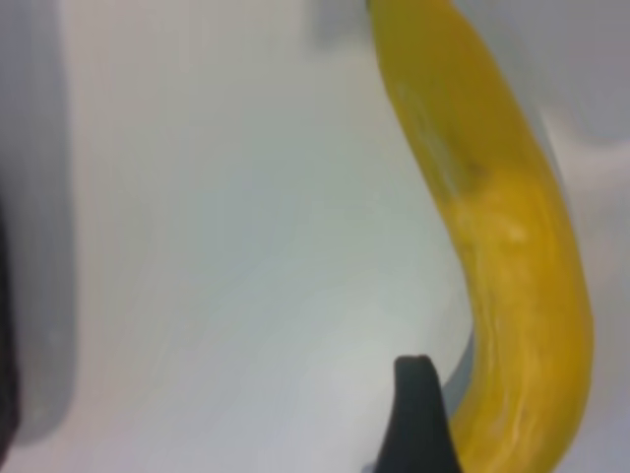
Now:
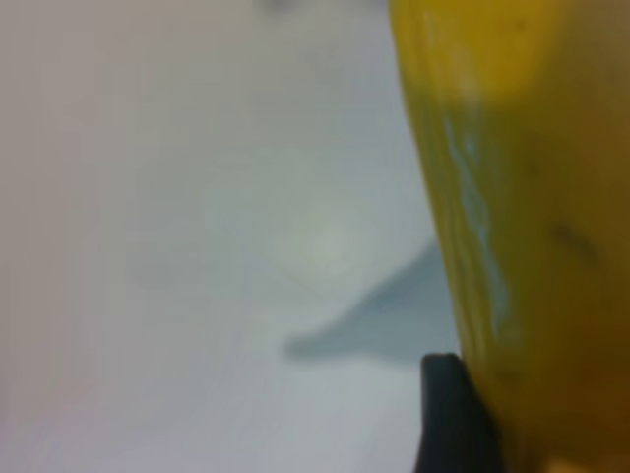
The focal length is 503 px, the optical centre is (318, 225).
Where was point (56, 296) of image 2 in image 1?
[152, 283]
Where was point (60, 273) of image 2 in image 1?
[157, 263]
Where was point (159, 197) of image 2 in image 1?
[240, 194]
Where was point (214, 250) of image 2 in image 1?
[282, 237]
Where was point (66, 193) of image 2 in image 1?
[168, 194]
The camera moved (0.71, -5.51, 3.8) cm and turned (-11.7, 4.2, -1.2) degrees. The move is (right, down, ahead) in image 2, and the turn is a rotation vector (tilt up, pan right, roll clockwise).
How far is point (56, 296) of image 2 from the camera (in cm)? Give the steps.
Same point in image 1: (152, 283)
Lens distortion: small
Corrected for the turn = (152, 283) rotated by (11.7, -4.2, 1.2) degrees = (110, 176)
Disparity in y = 176 − 296 = -120 px
Pixels from centre = 176 − 225 = -49 px
Depth = (focal length × move down − pixels from centre × move ahead) / disparity = (503 × (-5.51) − (-49) × 3.8) / (-120) = (-2771.53 − (-186.2)) / (-120) = -2585.33 / (-120) = 21.5 cm
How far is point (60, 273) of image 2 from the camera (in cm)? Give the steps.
Same point in image 1: (157, 263)
Lens distortion: small
Corrected for the turn = (157, 263) rotated by (11.7, -4.2, 1.2) degrees = (114, 156)
Disparity in y = 156 − 273 = -117 px
Pixels from centre = 156 − 225 = -69 px
Depth = (focal length × move down − pixels from centre × move ahead) / disparity = (503 × (-5.51) − (-69) × 3.8) / (-117) = (-2771.53 − (-262.2)) / (-117) = -2509.33 / (-117) = 21.4 cm
